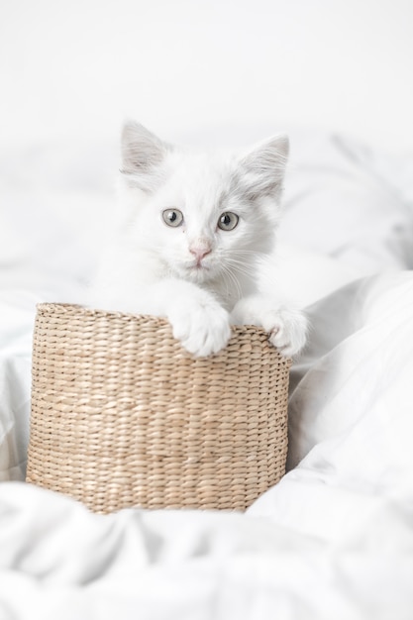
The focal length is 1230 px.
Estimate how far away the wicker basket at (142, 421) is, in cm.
64.3
